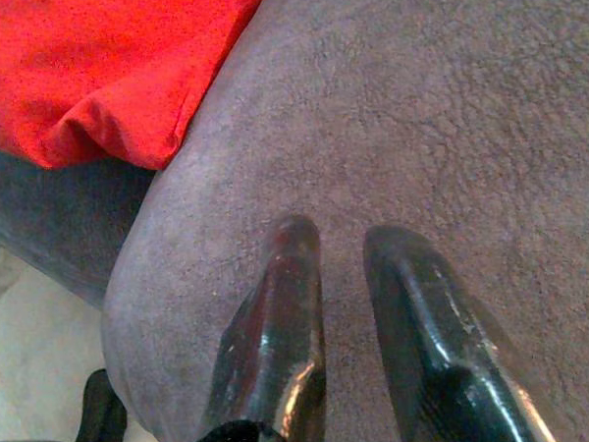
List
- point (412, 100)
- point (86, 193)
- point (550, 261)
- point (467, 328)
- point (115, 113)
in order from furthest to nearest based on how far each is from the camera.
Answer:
point (86, 193) → point (115, 113) → point (412, 100) → point (550, 261) → point (467, 328)

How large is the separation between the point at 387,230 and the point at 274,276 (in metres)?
0.04

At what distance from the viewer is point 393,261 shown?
76 millimetres

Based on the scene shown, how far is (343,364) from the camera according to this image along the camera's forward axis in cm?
11.6

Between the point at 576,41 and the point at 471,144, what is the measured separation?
0.04 m

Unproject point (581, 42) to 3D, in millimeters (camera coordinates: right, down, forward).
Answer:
(85, -52, 118)

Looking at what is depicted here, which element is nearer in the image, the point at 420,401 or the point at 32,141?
the point at 420,401

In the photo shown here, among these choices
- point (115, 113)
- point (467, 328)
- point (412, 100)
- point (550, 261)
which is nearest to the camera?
point (467, 328)

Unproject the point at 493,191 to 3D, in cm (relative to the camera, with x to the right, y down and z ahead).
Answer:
(5.7, -0.9, 11.5)

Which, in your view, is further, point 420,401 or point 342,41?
point 342,41

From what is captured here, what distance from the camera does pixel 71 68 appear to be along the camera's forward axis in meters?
0.20

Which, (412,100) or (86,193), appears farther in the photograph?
(86,193)

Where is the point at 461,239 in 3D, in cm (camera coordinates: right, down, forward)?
(4.8, 0.5, 11.5)

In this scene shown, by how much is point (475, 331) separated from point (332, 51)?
12.4cm

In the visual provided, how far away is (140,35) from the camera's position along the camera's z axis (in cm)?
20.3

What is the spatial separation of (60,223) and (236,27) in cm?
18.8

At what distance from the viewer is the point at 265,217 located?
0.477ft

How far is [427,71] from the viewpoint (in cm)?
13.3

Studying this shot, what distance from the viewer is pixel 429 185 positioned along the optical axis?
0.12m

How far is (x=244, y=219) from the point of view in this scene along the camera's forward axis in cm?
14.9

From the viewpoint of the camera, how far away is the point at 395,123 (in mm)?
133

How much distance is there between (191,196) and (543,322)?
129 millimetres

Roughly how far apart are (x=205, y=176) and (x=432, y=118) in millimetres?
91
